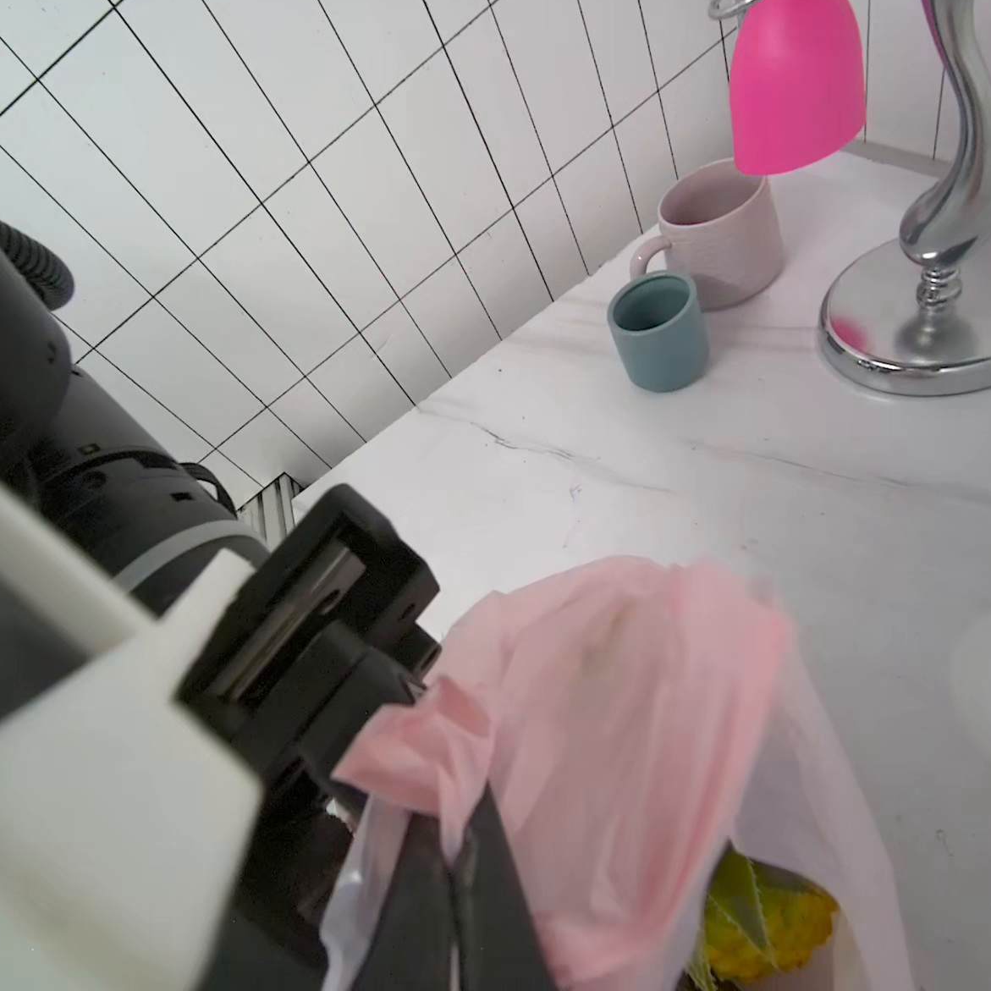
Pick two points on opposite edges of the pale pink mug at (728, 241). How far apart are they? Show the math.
True size: about 12.3 cm
Opposite edges: (659, 206), (781, 269)
Size in pixels = sqrt((781 - 659)^2 + (269 - 206)^2) = 137 px
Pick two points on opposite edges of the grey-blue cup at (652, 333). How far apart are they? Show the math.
True size: about 7.4 cm
Opposite edges: (614, 342), (704, 322)
Size in pixels = sqrt((704 - 614)^2 + (342 - 322)^2) = 92 px
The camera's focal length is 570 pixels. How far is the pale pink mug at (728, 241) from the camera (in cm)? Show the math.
Distance = focal length * true size / size in pixels = 570 * 12.3 / 137 = 51.2 cm
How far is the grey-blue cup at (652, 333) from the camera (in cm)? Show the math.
Distance = focal length * true size / size in pixels = 570 * 7.4 / 92 = 45.8 cm
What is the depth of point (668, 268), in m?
0.540
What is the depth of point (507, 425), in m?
0.598
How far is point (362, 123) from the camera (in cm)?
54.6
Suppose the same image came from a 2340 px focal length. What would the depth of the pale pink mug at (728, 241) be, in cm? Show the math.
Distance = focal length * true size / size in pixels = 2340 * 12.3 / 137 = 210.1 cm
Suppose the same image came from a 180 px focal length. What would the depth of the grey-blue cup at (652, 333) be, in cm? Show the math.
Distance = focal length * true size / size in pixels = 180 * 7.4 / 92 = 14.5 cm
